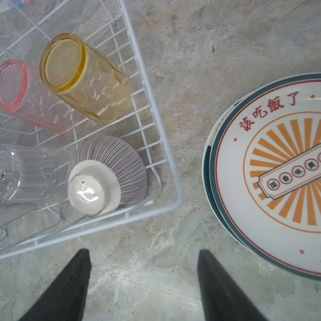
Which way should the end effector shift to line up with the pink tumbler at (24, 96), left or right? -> Left
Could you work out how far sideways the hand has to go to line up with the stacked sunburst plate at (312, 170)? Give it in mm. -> Right by 164 mm
